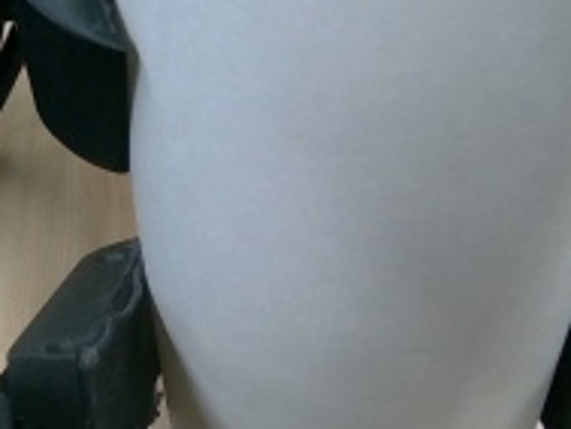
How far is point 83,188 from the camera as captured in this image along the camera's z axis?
0.306 m

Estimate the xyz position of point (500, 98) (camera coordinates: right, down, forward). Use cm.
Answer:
(1.7, -0.9, 5.3)

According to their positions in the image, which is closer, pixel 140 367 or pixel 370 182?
pixel 370 182

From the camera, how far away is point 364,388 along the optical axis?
0.220 feet

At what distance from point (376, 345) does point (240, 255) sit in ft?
0.053

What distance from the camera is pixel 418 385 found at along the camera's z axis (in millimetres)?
67

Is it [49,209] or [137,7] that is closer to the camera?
[137,7]

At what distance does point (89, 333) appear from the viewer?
0.228 ft

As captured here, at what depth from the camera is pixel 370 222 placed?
2.27 inches

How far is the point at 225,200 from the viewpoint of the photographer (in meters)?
0.060

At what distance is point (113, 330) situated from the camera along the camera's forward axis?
7.2 centimetres

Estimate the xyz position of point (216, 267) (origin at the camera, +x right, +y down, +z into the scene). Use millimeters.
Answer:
(-7, 5, 65)

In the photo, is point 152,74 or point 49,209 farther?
point 49,209

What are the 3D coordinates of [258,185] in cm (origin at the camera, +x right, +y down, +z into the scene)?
(-0.2, -0.2, 5.8)

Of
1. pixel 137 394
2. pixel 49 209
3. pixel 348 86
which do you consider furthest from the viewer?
pixel 49 209

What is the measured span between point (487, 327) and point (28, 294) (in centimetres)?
23.5

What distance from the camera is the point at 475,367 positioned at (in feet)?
0.222

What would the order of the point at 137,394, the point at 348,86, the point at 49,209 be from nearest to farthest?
the point at 348,86 < the point at 137,394 < the point at 49,209

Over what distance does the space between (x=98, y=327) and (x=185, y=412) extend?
0.018 metres

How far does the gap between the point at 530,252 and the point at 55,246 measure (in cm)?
25.1

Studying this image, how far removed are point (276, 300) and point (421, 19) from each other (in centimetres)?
2.9

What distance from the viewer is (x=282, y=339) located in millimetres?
66

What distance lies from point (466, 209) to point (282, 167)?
17 millimetres
